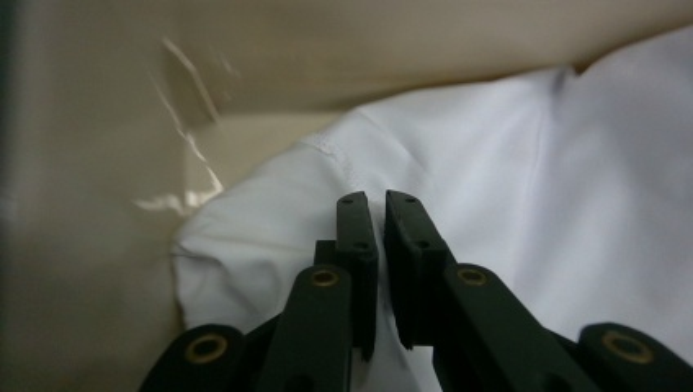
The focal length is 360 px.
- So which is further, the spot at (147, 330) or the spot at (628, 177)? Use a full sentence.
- Of the spot at (147, 330) and the spot at (628, 177), the camera is farther from the spot at (628, 177).
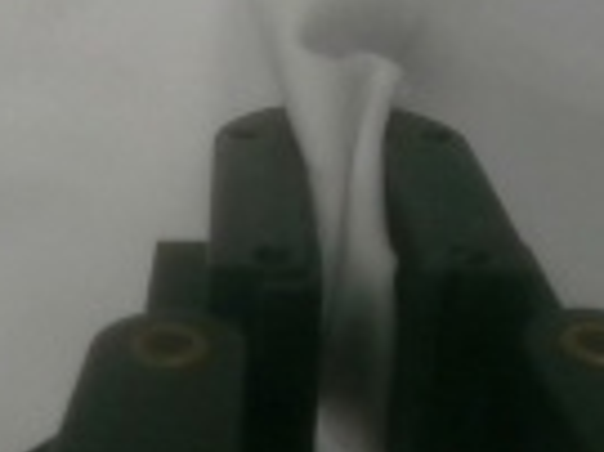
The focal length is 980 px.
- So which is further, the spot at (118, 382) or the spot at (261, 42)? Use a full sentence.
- Of the spot at (118, 382) and the spot at (261, 42), the camera is farther from the spot at (261, 42).
